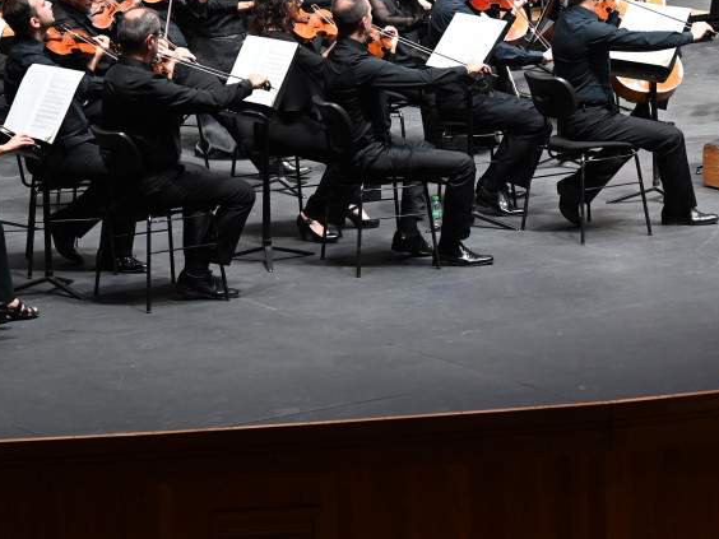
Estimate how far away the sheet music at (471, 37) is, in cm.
1435.9
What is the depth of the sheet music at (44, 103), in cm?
1269.5
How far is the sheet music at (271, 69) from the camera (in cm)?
1368.0
